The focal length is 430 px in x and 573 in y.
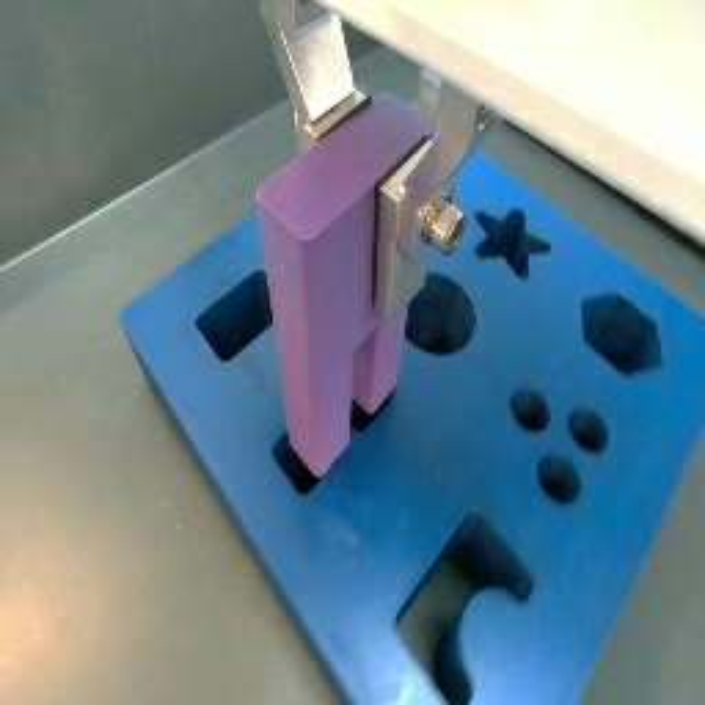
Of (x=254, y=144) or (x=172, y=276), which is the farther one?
(x=254, y=144)

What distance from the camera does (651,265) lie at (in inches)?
12.52

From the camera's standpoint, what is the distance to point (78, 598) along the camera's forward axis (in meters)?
0.205

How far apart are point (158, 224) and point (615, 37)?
0.323 metres

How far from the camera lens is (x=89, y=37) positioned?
0.945 feet

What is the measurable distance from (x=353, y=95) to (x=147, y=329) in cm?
14.1

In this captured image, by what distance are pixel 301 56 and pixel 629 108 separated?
0.086 metres

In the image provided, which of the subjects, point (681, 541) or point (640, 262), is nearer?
point (681, 541)

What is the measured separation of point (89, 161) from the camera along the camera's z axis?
1.039ft

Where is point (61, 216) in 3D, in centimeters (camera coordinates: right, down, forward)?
(-21.1, -7.6, 31.7)

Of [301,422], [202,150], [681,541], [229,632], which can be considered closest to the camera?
[301,422]

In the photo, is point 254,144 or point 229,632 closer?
point 229,632

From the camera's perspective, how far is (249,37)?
14.07 inches

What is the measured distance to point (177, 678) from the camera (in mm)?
191

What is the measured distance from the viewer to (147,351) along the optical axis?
0.208 metres

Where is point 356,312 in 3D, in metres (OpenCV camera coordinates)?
(0.004, -0.010, 0.139)

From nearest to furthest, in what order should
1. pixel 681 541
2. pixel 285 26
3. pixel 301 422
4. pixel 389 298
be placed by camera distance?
pixel 285 26 < pixel 389 298 < pixel 301 422 < pixel 681 541

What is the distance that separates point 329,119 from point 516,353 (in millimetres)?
136

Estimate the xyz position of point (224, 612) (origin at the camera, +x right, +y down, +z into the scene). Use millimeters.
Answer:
(-58, 94, 204)

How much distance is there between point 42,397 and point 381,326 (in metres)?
0.219

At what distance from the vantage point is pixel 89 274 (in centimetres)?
30.2

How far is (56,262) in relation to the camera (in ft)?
1.004

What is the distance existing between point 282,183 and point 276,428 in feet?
0.318
